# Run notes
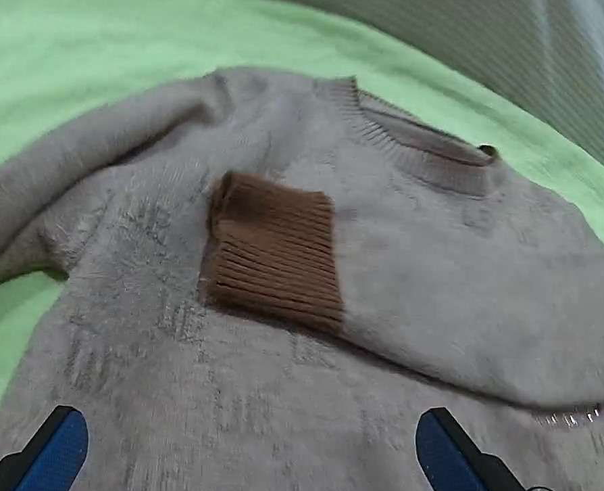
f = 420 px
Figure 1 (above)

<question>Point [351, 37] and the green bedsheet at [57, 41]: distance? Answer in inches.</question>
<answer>10.8 inches</answer>
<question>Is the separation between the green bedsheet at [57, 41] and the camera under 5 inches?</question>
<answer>Nope</answer>
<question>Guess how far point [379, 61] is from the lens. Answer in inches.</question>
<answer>15.4 inches</answer>
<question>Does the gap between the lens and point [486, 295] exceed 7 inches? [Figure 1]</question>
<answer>Yep</answer>
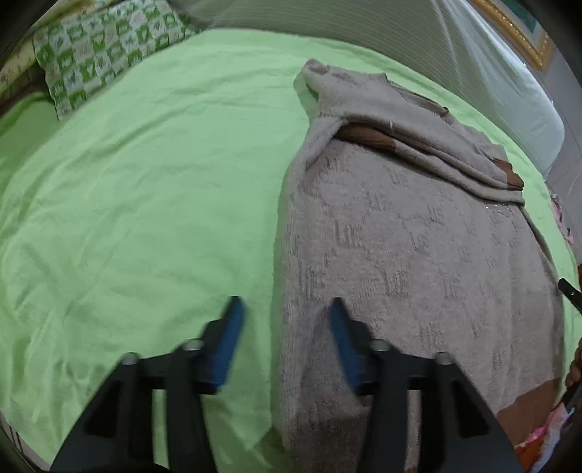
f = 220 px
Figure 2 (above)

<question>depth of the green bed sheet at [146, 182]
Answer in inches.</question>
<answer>5.6 inches</answer>
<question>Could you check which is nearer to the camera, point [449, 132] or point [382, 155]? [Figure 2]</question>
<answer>Point [382, 155]</answer>
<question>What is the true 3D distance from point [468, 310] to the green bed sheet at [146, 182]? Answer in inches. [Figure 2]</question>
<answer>10.3 inches</answer>
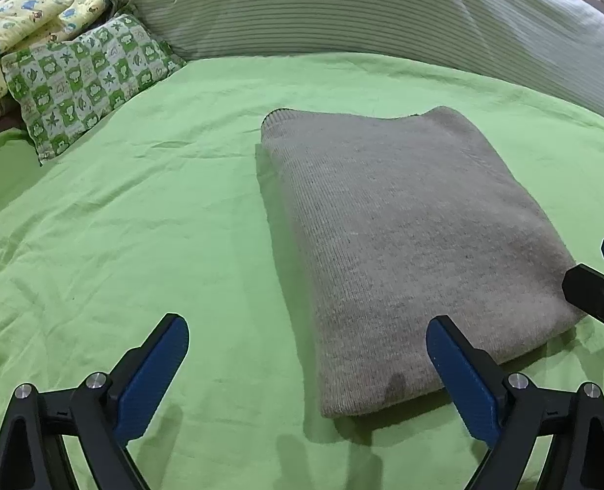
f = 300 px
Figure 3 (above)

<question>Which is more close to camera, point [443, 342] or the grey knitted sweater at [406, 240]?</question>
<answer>Point [443, 342]</answer>
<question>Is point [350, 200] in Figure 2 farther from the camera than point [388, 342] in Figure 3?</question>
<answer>Yep</answer>
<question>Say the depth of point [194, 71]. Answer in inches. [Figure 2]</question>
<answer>9.3 inches</answer>
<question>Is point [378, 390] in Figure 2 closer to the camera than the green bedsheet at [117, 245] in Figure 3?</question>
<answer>Yep</answer>
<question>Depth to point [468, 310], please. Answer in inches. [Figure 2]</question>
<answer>4.8 inches</answer>
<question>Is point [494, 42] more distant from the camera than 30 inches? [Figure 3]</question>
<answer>Nope</answer>
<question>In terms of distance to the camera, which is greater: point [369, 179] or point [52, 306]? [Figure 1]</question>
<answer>Point [369, 179]</answer>
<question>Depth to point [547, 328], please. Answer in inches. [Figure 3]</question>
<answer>5.6 inches</answer>
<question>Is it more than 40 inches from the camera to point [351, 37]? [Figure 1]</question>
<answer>Nope</answer>
